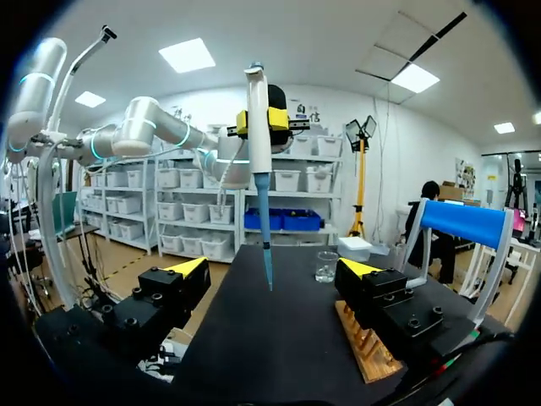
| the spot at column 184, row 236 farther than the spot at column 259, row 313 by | 1.75 m. |
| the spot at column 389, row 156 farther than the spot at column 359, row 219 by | 0.44 m. |
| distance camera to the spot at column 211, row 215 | 2.08 m. |
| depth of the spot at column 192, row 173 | 1.98 m. |
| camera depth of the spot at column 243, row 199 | 1.98 m. |
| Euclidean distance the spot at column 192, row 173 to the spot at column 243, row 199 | 0.72 m. |
